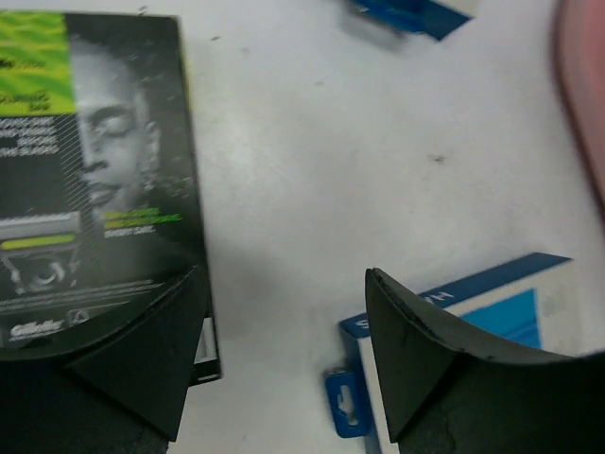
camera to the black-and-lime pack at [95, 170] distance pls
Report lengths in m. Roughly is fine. 0.16 meters.
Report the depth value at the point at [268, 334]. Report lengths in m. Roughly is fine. 0.25 meters.
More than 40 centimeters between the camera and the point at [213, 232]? No.
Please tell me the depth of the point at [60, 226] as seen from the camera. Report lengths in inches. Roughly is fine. 6 inches.
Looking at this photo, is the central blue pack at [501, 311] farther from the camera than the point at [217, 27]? Yes.
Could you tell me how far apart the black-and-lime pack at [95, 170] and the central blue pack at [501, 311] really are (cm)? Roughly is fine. 27 centimeters.
